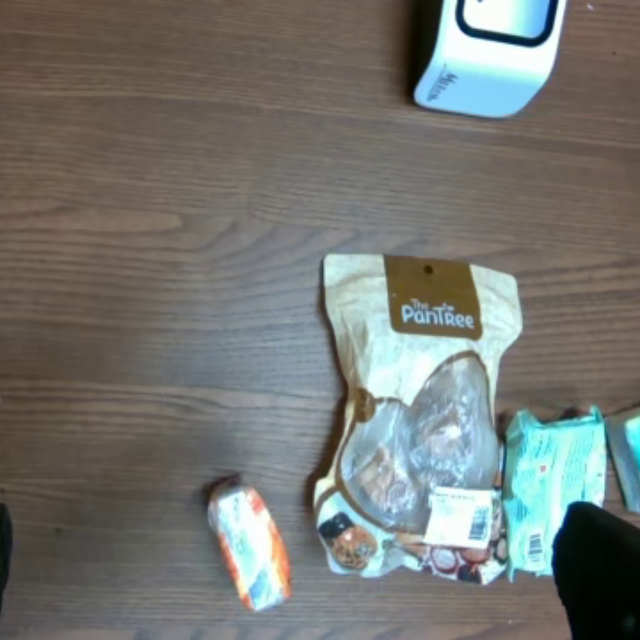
Input: Relative to the gripper, how far over to the left or right is the barcode label @ (459, 527)? (in centimetres) No need to be exact.
Output: From here, 12 cm right.
Input: From the end effector's own viewpoint, up or down to point at the barcode label @ (459, 527)?
Output: Go down.
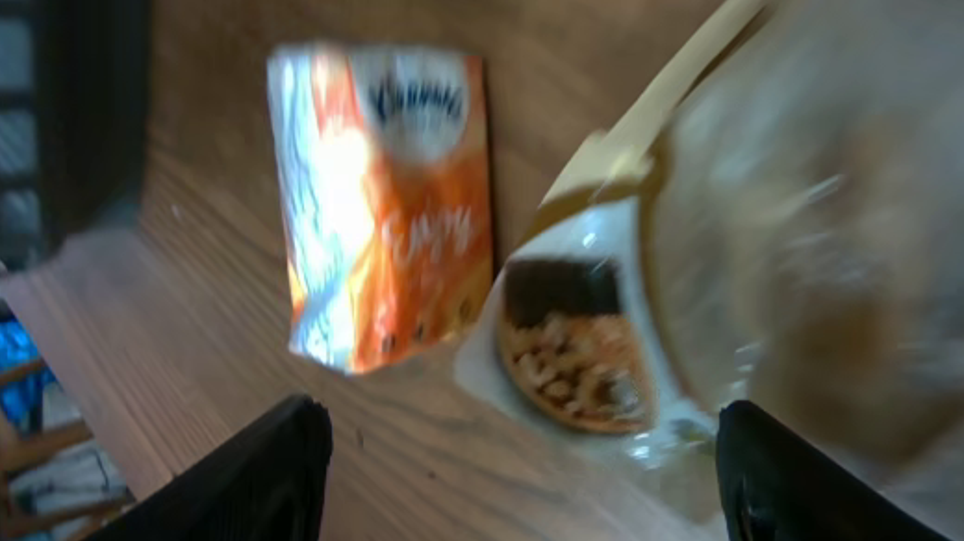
Input: Relative to the gripper, how far over to the left or right is the orange packet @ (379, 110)? (in centimetres) No need to be exact.
Output: From here, 3 cm left.
Input: From the end effector's own viewpoint, up or down to point at the orange packet?
Output: Go up.
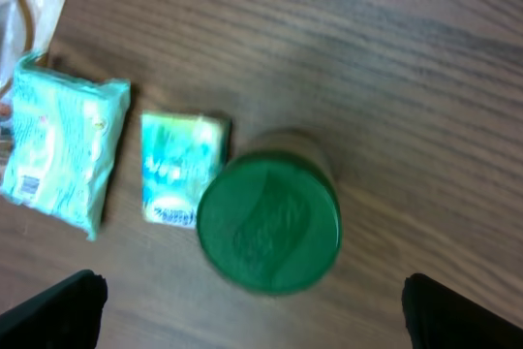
Input: Relative to the gripper, how far over to the left or right is the teal box @ (183, 139)? (in centimetres) No need to be exact.
Output: From here, 5 cm left.
Input: From the end effector's own viewpoint, up or down to point at the teal box @ (183, 139)?
Output: Go up.
